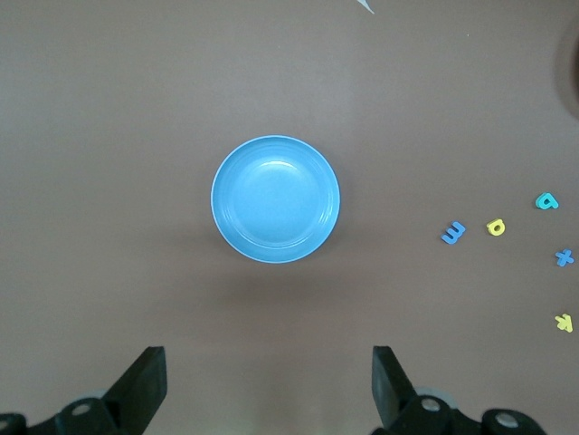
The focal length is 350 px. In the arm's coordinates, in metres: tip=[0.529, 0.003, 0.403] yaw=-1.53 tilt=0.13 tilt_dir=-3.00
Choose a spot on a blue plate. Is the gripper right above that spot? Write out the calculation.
Blue plate: at (276, 190)
Where the gripper would land: (282, 206)
Error right in the image ≈ -0.009 m
Error up in the image ≈ 0.024 m
Image right, in the arm's axes = (cos(yaw), sin(yaw)) = (cos(-1.53), sin(-1.53)) = (0.041, -0.999)
Image up, in the arm's axes = (-sin(yaw), cos(yaw)) = (0.999, 0.041)
Move = error right × image right + error up × image up = -0.009 × (0.041, -0.999) + 0.024 × (0.999, 0.041) = (0.024, 0.010) m
Target = tip + move = (0.529, 0.003) + (0.024, 0.010) = (0.553, 0.013) m
Length of the move = √(0.024² + 0.010²) = 0.026 m
Lined up (within 0.02 m)? 0.026 ≥ 0.02, so no
